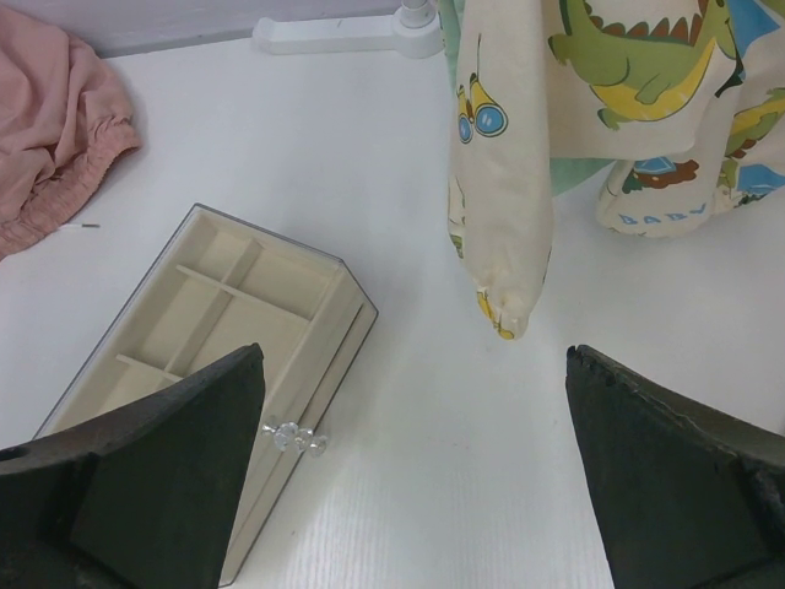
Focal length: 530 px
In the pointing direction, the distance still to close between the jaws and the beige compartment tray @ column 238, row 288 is 0.169m.
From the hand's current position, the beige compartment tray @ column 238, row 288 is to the left.
